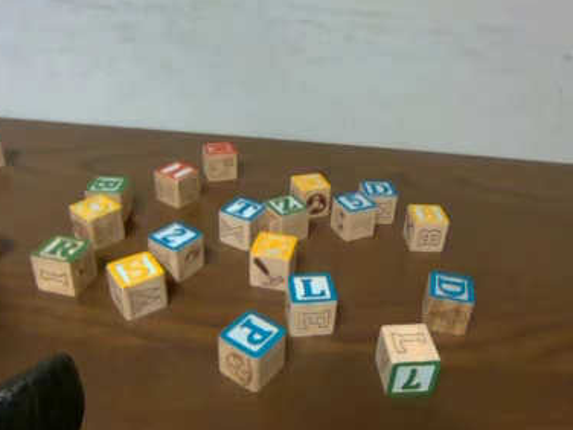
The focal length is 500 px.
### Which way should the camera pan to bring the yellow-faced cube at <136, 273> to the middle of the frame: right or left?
left

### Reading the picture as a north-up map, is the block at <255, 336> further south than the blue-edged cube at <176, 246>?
yes

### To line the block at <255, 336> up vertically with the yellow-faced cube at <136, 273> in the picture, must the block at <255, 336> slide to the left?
yes

